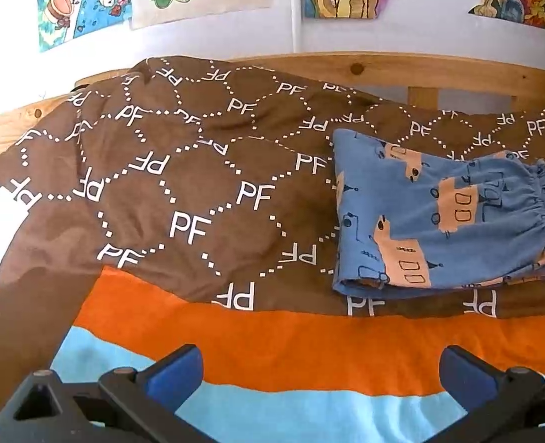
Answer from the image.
the point at [36, 358] distance from lens	17.3 cm
viewer distance to the point at [274, 287]	29.0 cm
closest to lens, the point at [215, 179] or the point at [294, 63]	The point at [215, 179]
distant one of the point at [470, 210], the point at [46, 76]	The point at [46, 76]
the point at [294, 63] ↔ the point at [274, 287] distance	39.0 cm
measured depth of the point at [505, 135]	46.3 cm
